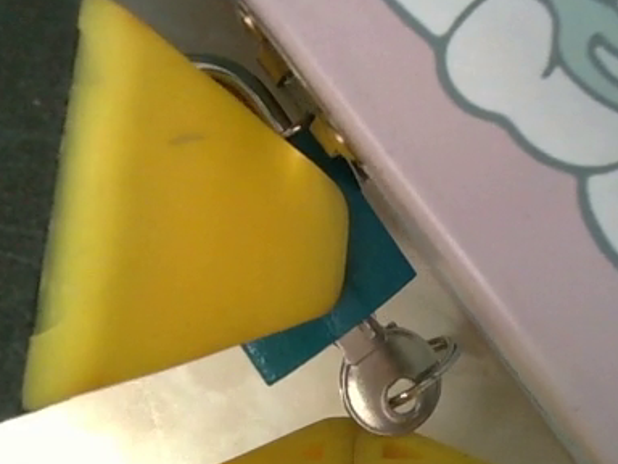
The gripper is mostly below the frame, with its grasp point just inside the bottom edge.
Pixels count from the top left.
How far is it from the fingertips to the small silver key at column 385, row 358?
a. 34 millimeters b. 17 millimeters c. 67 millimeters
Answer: b. 17 millimeters
